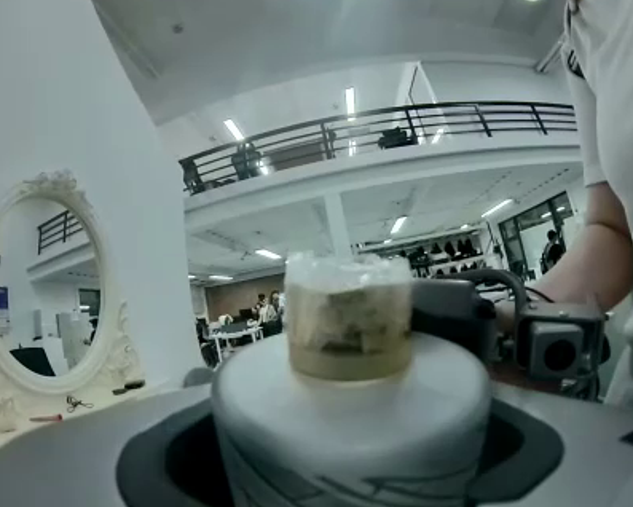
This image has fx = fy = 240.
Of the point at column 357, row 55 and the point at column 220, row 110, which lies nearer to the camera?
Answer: the point at column 357, row 55
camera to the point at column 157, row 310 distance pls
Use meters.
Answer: 1.03 m
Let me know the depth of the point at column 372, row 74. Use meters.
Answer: 4.00 m
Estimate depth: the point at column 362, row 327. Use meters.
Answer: 0.08 m
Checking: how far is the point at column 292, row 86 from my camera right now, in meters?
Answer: 4.20 m
